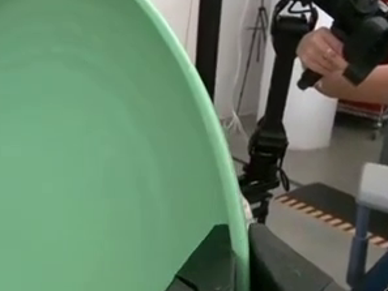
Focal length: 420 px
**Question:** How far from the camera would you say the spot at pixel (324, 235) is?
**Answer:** 235.3 centimeters

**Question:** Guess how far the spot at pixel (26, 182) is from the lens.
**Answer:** 17.5 centimeters

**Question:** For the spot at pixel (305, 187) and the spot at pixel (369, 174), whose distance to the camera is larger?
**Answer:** the spot at pixel (305, 187)

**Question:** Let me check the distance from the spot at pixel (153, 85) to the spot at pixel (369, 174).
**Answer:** 105.3 centimeters

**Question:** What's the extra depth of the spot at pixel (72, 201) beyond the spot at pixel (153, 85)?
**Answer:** 2.9 centimeters

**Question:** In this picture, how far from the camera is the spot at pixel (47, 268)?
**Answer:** 16.7 centimeters

